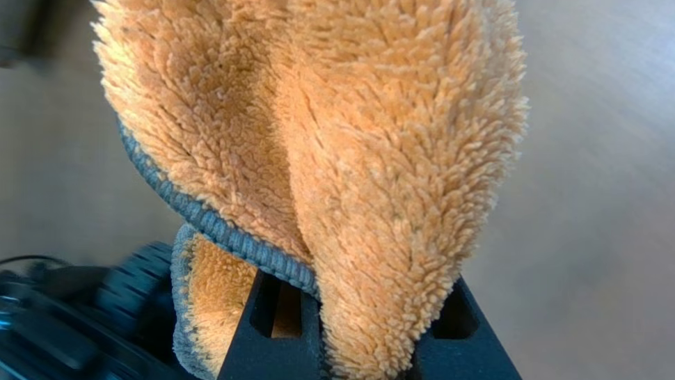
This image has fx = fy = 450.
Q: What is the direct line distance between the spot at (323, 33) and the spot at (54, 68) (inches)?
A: 23.3
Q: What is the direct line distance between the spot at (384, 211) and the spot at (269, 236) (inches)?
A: 0.9
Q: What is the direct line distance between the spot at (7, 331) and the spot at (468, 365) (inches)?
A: 19.1
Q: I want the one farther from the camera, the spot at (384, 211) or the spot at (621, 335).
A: spot at (621, 335)
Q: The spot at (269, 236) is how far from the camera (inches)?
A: 3.0
